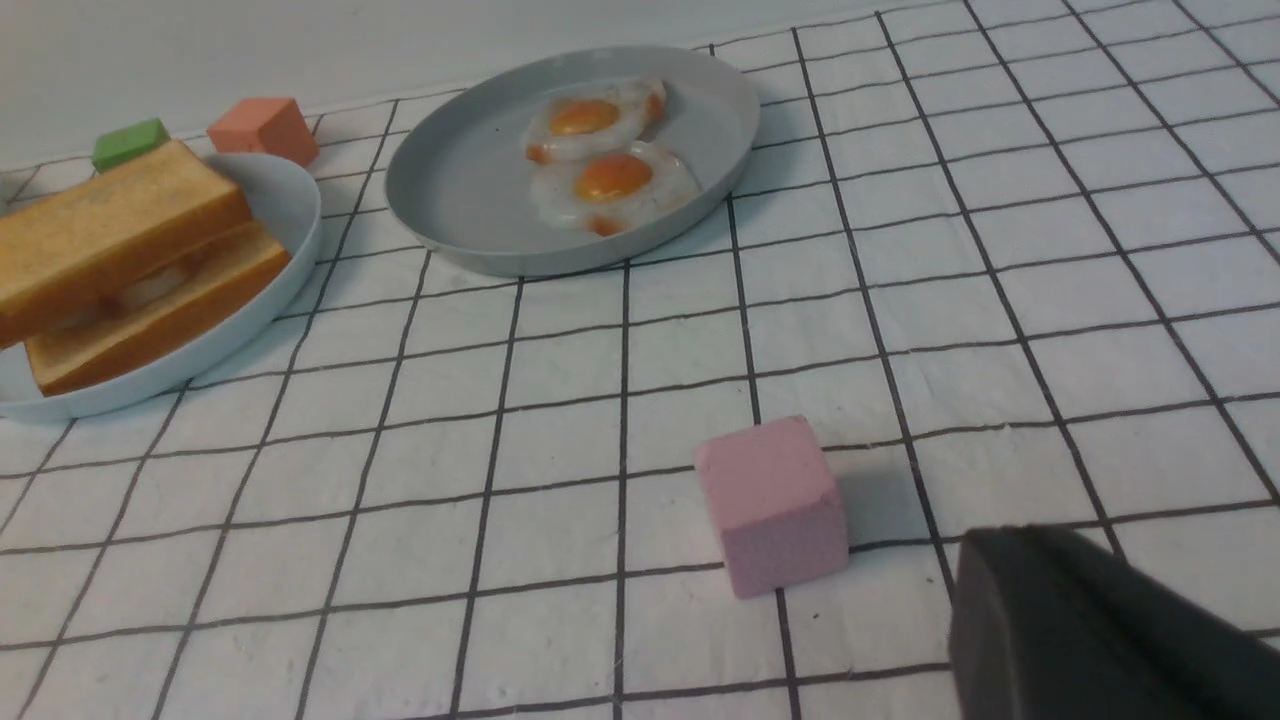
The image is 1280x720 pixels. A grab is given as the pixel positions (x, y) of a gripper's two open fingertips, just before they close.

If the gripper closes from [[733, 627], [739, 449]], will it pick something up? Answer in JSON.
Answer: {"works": true}

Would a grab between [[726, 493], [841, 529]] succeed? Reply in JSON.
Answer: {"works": false, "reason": "too_narrow"}

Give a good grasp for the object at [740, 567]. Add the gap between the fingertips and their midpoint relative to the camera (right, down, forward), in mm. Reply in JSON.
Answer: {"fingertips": [[679, 552], [864, 499]], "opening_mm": 59, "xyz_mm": [34, 46, 277]}

